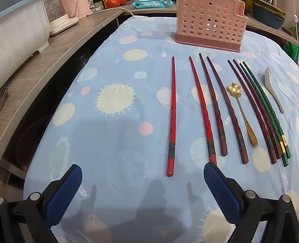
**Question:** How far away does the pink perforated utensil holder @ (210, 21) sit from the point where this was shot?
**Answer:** About 27.1 cm

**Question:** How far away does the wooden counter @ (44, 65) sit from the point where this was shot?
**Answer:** About 25.3 cm

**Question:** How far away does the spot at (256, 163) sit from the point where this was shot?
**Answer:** About 15.4 cm

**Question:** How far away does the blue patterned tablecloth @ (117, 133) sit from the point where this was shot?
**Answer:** About 19.4 cm

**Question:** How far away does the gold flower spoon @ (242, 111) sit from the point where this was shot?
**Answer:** About 20.5 cm

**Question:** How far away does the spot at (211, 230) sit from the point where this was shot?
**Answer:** About 11.5 cm

